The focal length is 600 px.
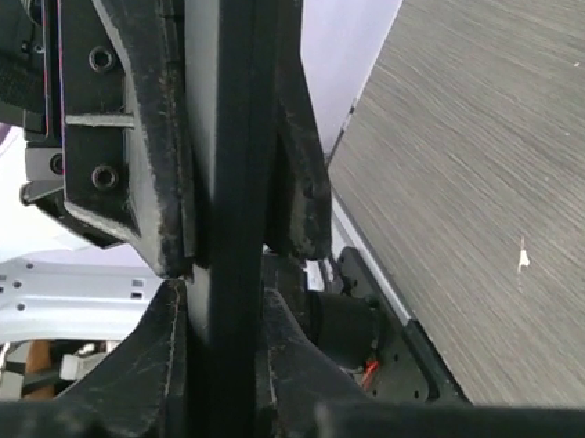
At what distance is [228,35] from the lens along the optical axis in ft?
0.269

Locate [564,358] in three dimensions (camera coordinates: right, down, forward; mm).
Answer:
(155, 80, 354)

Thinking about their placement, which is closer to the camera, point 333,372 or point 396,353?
point 333,372

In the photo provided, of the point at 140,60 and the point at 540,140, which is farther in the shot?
the point at 540,140

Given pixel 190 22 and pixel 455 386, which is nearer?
pixel 190 22

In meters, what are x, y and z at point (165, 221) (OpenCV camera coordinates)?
(-0.021, 0.000, 0.095)

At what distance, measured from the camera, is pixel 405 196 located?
0.542 metres

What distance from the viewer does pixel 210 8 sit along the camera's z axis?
3.24 inches

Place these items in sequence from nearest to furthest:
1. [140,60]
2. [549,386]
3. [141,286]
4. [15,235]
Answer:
1. [140,60]
2. [15,235]
3. [549,386]
4. [141,286]

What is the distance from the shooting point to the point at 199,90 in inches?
3.50

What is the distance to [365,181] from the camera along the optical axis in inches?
24.20

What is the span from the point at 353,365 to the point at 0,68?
1.213 ft

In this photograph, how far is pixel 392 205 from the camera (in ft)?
1.841

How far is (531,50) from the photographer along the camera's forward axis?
0.435 metres

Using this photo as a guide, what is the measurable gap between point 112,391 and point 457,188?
432mm

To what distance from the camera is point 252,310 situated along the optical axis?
0.095 metres

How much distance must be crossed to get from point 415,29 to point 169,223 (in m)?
0.546

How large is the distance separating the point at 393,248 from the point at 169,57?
44.8cm

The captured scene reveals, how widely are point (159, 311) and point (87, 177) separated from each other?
5.6 cm

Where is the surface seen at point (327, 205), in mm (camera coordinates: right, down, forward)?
(5, -2, 100)

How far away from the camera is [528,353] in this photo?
38.0 centimetres

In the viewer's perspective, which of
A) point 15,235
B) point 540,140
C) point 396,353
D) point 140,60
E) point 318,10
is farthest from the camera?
point 318,10
